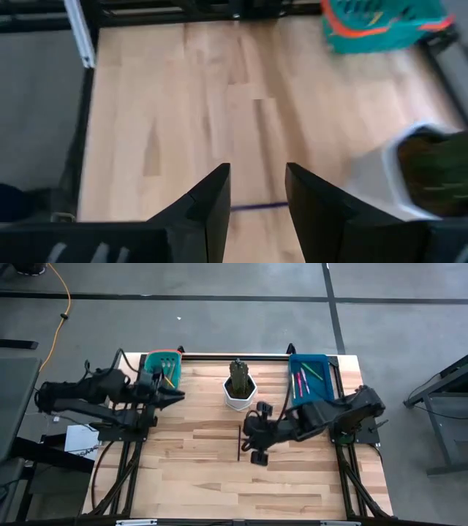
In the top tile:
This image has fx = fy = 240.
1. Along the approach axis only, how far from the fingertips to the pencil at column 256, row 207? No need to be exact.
Approximately 23 cm
